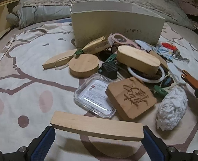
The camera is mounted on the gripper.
Estimate depth: the round wooden disc at column 84, row 65. Answer in metres.
About 0.219 m
Work out whether the carved wooden square at column 131, row 98 or the point at column 158, row 42 is the more distant one.
The point at column 158, row 42
Estimate the distance from the camera to the patterned bedspread at column 11, row 100. Answer in metres.
About 0.159 m
Where along the depth axis is the long pale wooden block at column 96, row 128, counting from the camera in metres?
About 0.093 m
Compute the norm of the vector from the patterned bedspread at column 11, row 100 to the carved wooden square at column 131, row 98. Answer in metres.
About 0.229 m
am i right that the point at column 58, row 79 is further from camera than the point at column 49, row 111
Yes
Distance, the long pale wooden block at column 96, row 128 to the round wooden disc at column 84, row 65 in metres?
About 0.150 m
